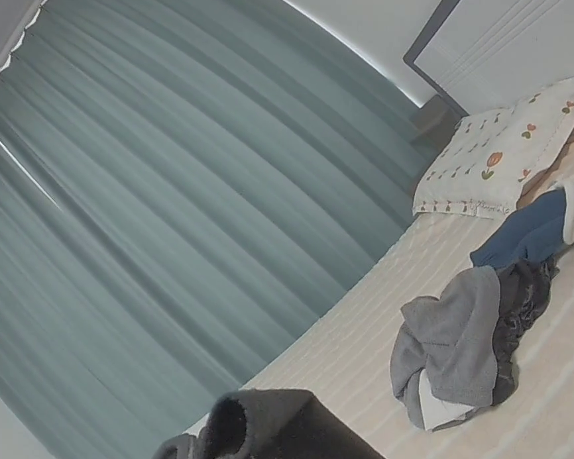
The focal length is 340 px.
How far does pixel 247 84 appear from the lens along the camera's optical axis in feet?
5.546

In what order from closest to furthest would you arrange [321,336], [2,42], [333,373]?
[333,373] → [321,336] → [2,42]

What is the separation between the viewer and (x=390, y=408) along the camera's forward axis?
60.2 cm

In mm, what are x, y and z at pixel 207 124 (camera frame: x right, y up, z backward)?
(-387, 546, -1705)

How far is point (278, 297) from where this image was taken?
5.746 feet

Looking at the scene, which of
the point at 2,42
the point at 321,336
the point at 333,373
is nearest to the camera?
the point at 333,373

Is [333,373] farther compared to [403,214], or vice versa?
[403,214]

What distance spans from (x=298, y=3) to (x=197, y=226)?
1.248 meters

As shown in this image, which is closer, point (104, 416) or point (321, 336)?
point (321, 336)

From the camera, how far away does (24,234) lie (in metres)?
1.769

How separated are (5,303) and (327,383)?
88.05 inches

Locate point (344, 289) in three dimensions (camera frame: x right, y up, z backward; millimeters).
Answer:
(295, -292, -1735)

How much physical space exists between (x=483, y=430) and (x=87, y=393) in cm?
226.0

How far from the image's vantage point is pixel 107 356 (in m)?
1.807

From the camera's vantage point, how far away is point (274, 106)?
1696mm

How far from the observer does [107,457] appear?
1858 millimetres

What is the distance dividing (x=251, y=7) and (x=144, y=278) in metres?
1.584

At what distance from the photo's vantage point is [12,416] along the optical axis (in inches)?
71.43

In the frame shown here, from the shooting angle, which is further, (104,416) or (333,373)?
(104,416)

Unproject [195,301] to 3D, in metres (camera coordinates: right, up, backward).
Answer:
(-0.479, -0.384, -1.767)

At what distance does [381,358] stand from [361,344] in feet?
0.479

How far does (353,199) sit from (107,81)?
4.876 ft

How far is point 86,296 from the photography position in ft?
5.855
